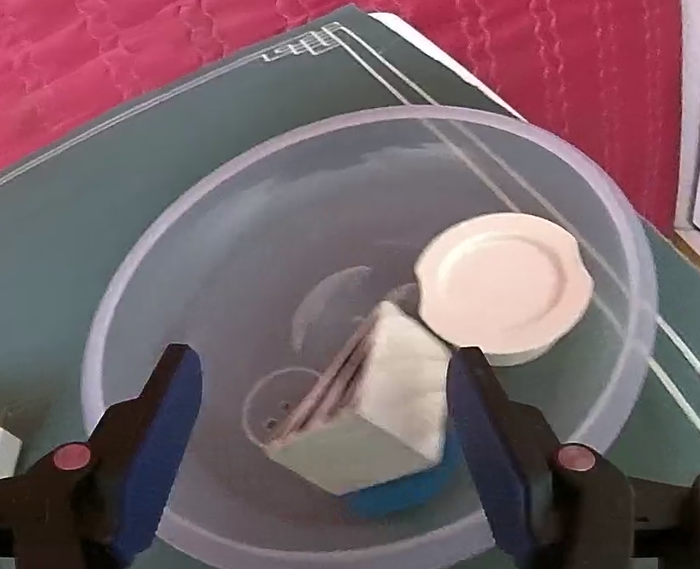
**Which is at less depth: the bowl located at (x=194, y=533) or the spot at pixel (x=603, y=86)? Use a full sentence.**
Weighing the bowl located at (x=194, y=533) against the spot at pixel (x=603, y=86) for camera distance, the nearer is the bowl located at (x=194, y=533).

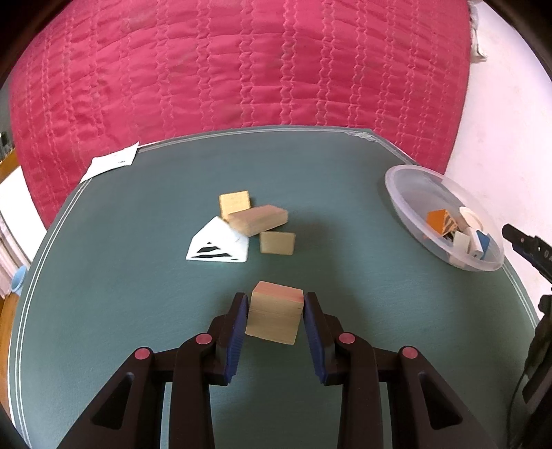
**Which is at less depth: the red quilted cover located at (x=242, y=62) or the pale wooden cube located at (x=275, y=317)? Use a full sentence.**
Weighing the red quilted cover located at (x=242, y=62) against the pale wooden cube located at (x=275, y=317) for camera distance, the nearer is the pale wooden cube.

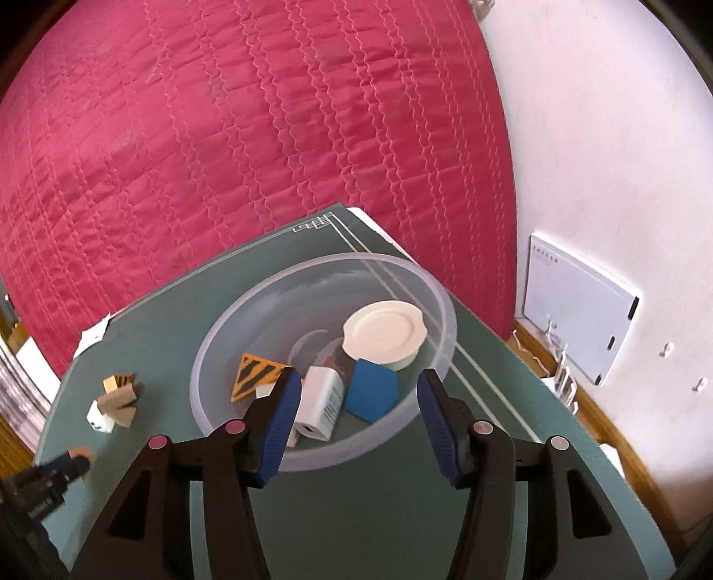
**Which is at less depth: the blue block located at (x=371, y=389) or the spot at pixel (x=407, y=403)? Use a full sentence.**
Weighing the blue block located at (x=371, y=389) against the spot at pixel (x=407, y=403) for camera distance, the nearer is the spot at pixel (x=407, y=403).

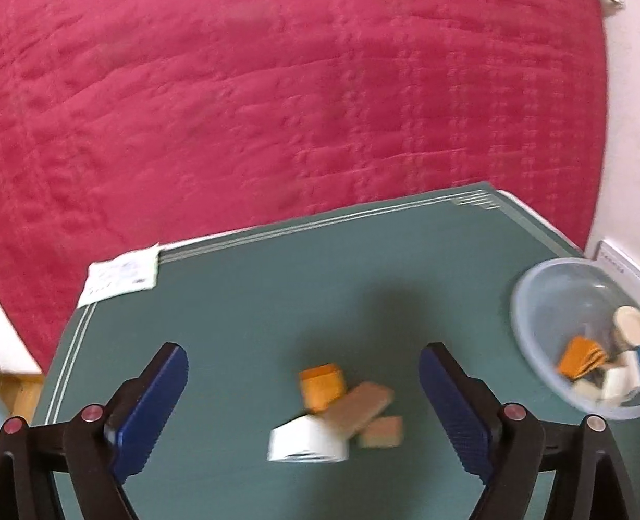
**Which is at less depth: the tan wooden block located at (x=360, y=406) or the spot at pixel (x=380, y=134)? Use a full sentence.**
Weighing the tan wooden block located at (x=360, y=406) against the spot at pixel (x=380, y=134) for camera distance, the nearer is the tan wooden block located at (x=360, y=406).

